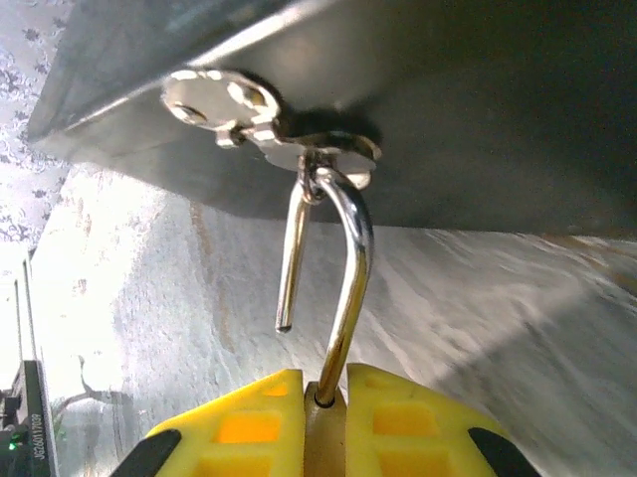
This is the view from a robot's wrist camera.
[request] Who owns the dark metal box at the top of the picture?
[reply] I can't tell who owns the box from the photo.
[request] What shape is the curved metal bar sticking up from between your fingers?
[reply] It is bent into a hook, like an upside-down U or J.
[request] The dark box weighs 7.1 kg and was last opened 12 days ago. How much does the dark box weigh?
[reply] 7.1 kg
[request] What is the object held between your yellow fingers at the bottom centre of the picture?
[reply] It is a padlock with its shackle open.
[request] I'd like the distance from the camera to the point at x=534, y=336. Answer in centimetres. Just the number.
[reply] 8.9
